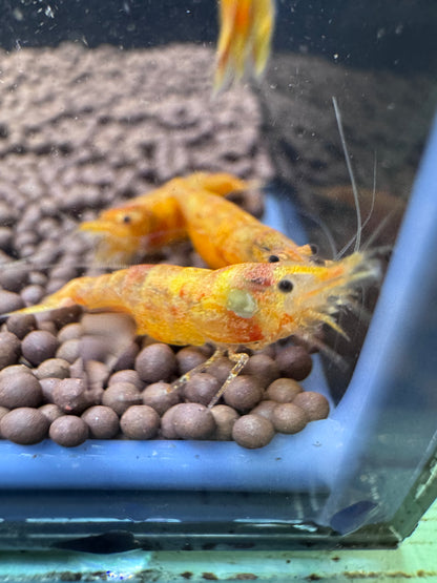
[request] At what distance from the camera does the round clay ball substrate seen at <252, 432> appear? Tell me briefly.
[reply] The z-distance from the camera to the round clay ball substrate seen at <252, 432> is 0.049m.
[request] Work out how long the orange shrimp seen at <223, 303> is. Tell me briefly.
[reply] The object referred to as the orange shrimp seen at <223, 303> is roughly 0.027m long.
